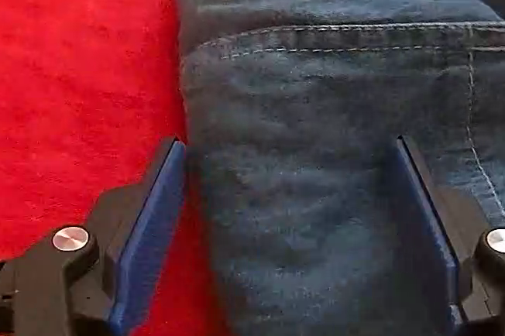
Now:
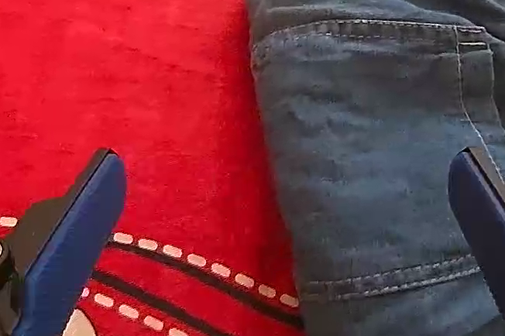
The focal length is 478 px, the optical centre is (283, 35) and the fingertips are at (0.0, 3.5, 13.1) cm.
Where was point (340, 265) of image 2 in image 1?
out of view
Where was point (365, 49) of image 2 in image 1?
[334, 73]
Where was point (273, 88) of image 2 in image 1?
[207, 129]
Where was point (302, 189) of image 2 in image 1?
[247, 276]
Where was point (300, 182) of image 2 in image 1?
[245, 267]
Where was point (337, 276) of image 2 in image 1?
out of view
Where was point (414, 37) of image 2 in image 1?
[409, 45]
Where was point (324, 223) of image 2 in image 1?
[279, 327]
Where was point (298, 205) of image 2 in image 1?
[244, 297]
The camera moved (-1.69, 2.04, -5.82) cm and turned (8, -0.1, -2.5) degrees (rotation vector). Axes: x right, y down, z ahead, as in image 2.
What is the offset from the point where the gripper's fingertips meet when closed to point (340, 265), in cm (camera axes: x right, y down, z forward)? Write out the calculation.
In image 1: out of view, so can't triangulate
Estimated depth ≈ 13.6 cm
Right of the camera ≈ 1.8 cm
Down from the camera ≈ 7.2 cm
From the fingertips = (right, down, depth) - fingertips = (1.8, 7.2, 13.6) - (0.0, 3.5, 13.1) = (1.8, 3.7, 0.5) cm
Would closing now pinch that exact spot? no
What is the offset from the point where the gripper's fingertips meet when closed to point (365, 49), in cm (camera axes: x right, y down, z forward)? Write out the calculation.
In image 1: (334, 73)
Lens distortion: small
Without the rotation = (334, 73) rotated by (-8, 0.1, 2.5) degrees = (333, 144)
Shift in y = 144 - 49 = 95 px
Pixels from centre = 144 - 35 = 109 px
Depth = (focal length * move down - pixels from centre * move ahead) / shift = (478 * 2.04 - 109 * (-5.82)) / 95 = (975.12 - (-634.38)) / 95 = 1609.5 / 95 = 16.9 cm
Right of the camera = (x - centre x) * depth / focal length = (365 - 283) * 16.9 / 478 = 2.9 cm
Down from the camera = (y - centre y) * depth / focal length = (49 - 35) * 16.9 / 478 = 0.5 cm
From the fingertips = (right, down, depth) - fingertips = (2.9, 0.5, 16.9) - (0.0, 3.5, 13.1) = (2.9, -3.0, 3.8) cm
Would closing now pinch that exact spot? no
